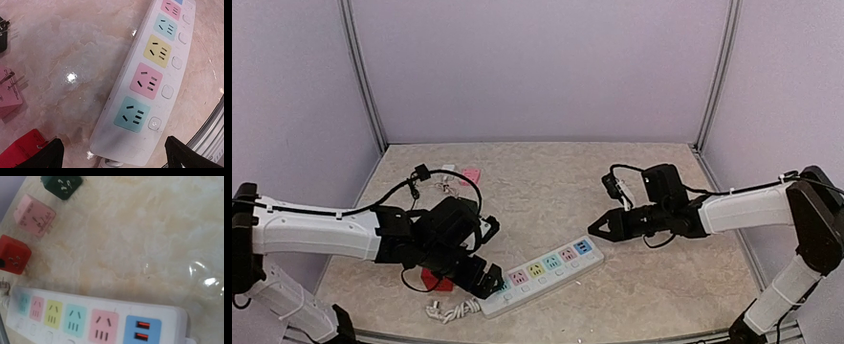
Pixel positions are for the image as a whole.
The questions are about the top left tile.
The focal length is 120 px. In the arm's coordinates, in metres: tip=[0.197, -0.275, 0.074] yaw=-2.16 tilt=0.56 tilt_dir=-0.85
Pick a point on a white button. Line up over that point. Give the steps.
White button: at (167, 91)
Going straight down, the gripper lands at: (108, 133)
Error right in the picture ≈ 0.073 m
Error up in the picture ≈ 0.044 m
Picture right, in the arm's axes = (cos(yaw), sin(yaw)) = (cos(-2.16), sin(-2.16)) = (-0.556, -0.831)
Picture up, in the arm's axes = (-sin(yaw), cos(yaw)) = (0.831, -0.556)
Move = error right × picture right + error up × picture up = 0.073 × (-0.556, -0.831) + 0.044 × (0.831, -0.556) = (-0.004, -0.085) m
Goal = tip + move = (0.197, -0.275) + (-0.004, -0.085) = (0.193, -0.360) m
Distance to move = √((-0.004)² + (-0.085)²) = 0.085 m
Lined up before the move (within 0.02 m)? 0.085 ≥ 0.02, so no
